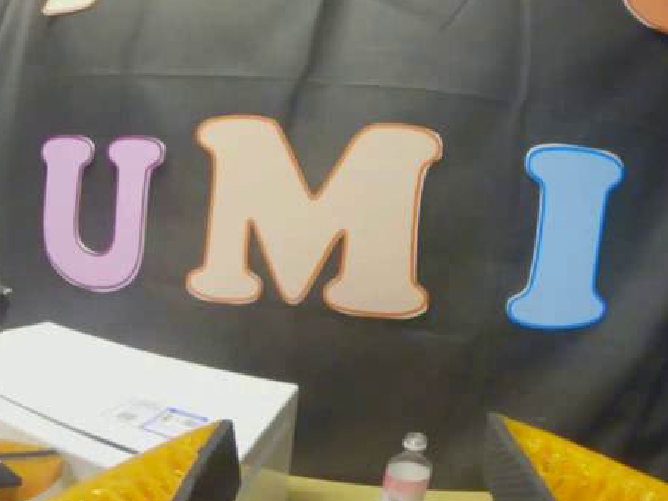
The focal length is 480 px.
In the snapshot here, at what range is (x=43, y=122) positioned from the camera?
0.761 m

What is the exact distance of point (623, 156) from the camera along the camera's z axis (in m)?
0.605

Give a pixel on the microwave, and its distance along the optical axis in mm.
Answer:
[121, 401], 441 mm

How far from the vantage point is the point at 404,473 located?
0.553 metres

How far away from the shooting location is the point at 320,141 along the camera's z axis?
68.0cm

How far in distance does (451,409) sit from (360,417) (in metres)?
0.141

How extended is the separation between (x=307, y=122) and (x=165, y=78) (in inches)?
10.76

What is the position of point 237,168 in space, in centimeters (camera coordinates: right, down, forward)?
(-14.8, -14.0, 69.5)

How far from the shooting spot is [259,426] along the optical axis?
1.466 ft

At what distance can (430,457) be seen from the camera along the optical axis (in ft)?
2.236

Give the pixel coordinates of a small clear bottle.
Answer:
(407, 482)

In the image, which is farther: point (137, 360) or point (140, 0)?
point (140, 0)

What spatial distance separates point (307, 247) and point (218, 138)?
23.9cm

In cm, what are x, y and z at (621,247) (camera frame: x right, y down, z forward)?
(43.5, 0.0, 61.9)

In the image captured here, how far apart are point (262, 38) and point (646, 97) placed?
635mm

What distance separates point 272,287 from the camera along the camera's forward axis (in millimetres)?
693

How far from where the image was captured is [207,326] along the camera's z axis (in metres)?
0.714
